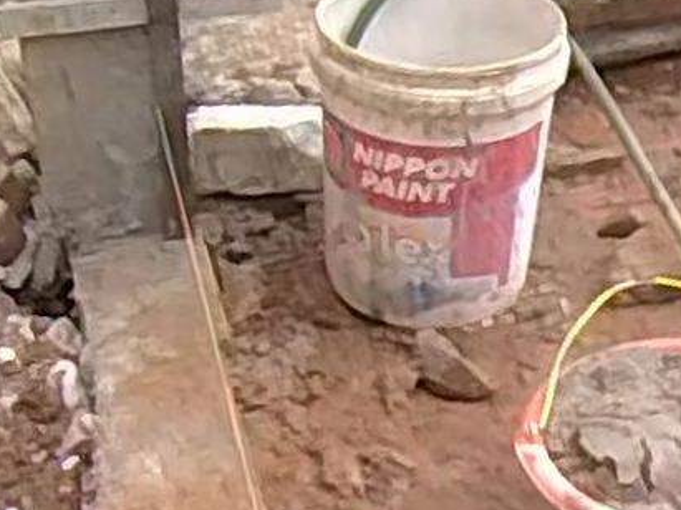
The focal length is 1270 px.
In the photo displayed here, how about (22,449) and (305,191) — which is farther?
(305,191)

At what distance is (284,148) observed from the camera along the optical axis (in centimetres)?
168.3

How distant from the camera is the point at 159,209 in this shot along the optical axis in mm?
1621

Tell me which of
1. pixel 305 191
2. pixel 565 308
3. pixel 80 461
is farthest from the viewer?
pixel 305 191

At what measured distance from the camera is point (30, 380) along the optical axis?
4.909ft

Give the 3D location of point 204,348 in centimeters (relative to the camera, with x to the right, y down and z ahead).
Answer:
(-16.0, 11.0, 149.9)

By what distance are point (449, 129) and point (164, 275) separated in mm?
429

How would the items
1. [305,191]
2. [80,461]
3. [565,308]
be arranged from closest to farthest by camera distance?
[80,461]
[565,308]
[305,191]

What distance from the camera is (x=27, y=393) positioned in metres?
1.48

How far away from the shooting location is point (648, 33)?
1.92 meters

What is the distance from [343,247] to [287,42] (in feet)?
1.95

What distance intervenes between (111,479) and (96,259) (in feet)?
1.23

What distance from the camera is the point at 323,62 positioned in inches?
53.81

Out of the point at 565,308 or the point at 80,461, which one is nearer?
the point at 80,461

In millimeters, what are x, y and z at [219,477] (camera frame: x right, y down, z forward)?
(-127, 233, 1332)

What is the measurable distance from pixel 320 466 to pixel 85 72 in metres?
0.56

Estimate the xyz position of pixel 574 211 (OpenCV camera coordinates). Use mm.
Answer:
(323, -61, 1746)

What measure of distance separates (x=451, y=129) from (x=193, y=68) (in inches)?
27.75

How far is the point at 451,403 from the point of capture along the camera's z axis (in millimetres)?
1405

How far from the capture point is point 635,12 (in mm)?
1916

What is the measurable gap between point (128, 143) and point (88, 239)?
0.14 m

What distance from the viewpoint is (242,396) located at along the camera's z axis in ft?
4.73

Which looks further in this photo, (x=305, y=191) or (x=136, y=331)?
(x=305, y=191)
